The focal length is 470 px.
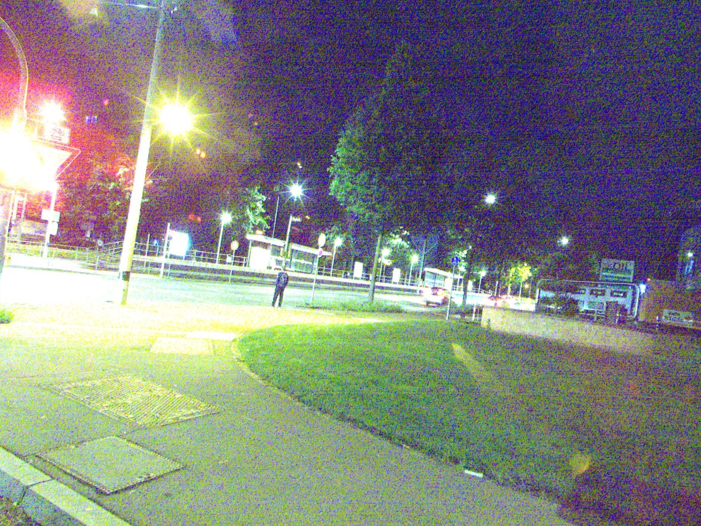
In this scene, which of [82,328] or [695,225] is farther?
[695,225]

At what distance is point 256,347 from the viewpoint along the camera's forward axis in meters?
8.14

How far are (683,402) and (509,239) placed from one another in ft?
102

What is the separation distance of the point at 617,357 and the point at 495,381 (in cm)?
214

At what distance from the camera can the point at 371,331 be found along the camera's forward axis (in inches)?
351

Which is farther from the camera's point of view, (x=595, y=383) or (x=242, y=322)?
(x=242, y=322)

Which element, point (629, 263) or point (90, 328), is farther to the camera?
point (629, 263)

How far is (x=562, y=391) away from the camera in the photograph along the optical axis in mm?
5401

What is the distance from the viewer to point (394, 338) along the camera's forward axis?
7.87 metres

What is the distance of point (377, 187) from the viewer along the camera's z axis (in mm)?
22845

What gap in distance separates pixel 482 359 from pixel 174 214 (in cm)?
7093

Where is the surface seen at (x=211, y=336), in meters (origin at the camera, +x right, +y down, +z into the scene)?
(-2.73, 1.38, 9.30)

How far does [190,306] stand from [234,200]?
46085 millimetres

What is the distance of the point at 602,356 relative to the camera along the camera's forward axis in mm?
6533

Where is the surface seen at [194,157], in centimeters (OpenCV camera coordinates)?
(-2408, -1552, 7410)

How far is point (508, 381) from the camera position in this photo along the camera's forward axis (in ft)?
18.7

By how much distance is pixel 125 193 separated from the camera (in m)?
48.0

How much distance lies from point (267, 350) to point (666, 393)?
5615mm

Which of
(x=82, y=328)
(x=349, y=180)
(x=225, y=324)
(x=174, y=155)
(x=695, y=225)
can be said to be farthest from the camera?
(x=174, y=155)

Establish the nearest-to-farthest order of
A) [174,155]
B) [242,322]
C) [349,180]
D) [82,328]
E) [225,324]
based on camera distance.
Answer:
[82,328]
[225,324]
[242,322]
[349,180]
[174,155]

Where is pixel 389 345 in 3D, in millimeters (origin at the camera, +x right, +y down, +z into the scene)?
(613, 1252, 7381)

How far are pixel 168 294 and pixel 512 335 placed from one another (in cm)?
1645

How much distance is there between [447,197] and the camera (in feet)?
77.8
